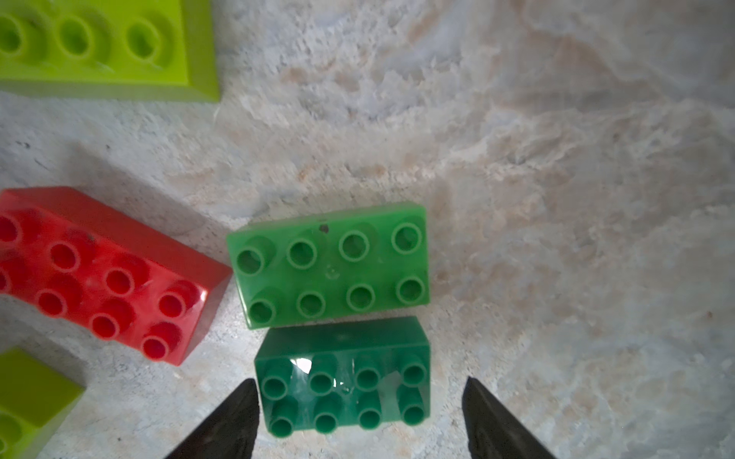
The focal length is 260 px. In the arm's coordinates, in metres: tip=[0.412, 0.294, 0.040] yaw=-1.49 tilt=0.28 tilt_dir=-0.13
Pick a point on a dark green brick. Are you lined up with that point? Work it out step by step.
Dark green brick: pixel (342, 381)
Spot straight below the gripper: (359, 388)
Offset right in the image ≈ -0.006 m
Offset up in the image ≈ 0.002 m
Image right, in the arm's axes = (cos(yaw), sin(yaw)) = (cos(-1.49), sin(-1.49)) = (0.081, -0.997)
Image up, in the arm's axes = (-sin(yaw), cos(yaw)) = (0.997, 0.081)
Move = offset right × image right + offset up × image up = -0.006 × (0.081, -0.997) + 0.002 × (0.997, 0.081) = (0.002, 0.006) m
Goal = tip + move = (0.412, 0.294) + (0.002, 0.006) = (0.414, 0.300) m
Distance to move = √(0.002² + 0.006²) = 0.006 m
Lined up (within 0.02 m)? 0.006 < 0.02, so yes
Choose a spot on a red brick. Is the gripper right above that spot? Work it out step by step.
Red brick: pixel (108, 274)
Spot straight below the gripper: (359, 388)
Offset right in the image ≈ -0.079 m
Offset up in the image ≈ 0.043 m
Image right, in the arm's axes = (cos(yaw), sin(yaw)) = (cos(-1.49), sin(-1.49)) = (0.081, -0.997)
Image up, in the arm's axes = (-sin(yaw), cos(yaw)) = (0.997, 0.081)
Move = offset right × image right + offset up × image up = -0.079 × (0.081, -0.997) + 0.043 × (0.997, 0.081) = (0.036, 0.082) m
Goal = tip + move = (0.412, 0.294) + (0.036, 0.082) = (0.448, 0.376) m
Distance to move = √(0.036² + 0.082²) = 0.090 m
Lined up (within 0.02 m)? 0.090 ≥ 0.02, so no
